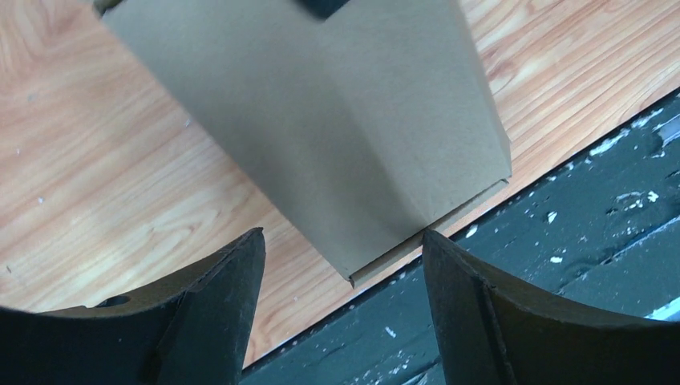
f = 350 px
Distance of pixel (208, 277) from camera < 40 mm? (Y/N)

N

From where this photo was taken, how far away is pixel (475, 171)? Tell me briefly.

I'd say 137 mm.

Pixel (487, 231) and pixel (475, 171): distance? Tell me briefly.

That's roughly 55 mm.

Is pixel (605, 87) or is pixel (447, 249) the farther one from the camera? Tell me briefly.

Pixel (605, 87) is farther.

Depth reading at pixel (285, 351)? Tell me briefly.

That's 189 mm.

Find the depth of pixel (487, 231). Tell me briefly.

Close to 179 mm.

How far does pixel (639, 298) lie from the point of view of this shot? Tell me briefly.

Its depth is about 201 mm.

